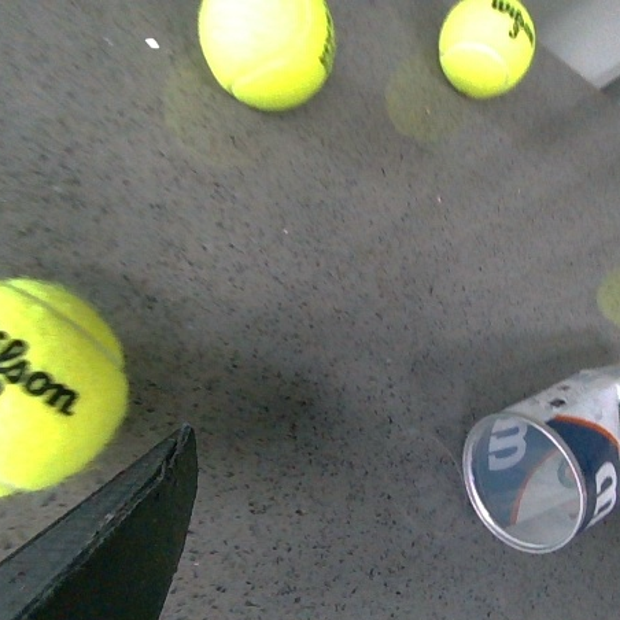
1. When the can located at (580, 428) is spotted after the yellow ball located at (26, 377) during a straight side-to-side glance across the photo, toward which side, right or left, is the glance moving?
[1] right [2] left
[1] right
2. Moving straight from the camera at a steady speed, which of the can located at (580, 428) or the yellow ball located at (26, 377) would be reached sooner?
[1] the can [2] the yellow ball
[2] the yellow ball
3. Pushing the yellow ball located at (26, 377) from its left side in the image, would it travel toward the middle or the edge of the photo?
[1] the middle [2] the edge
[1] the middle
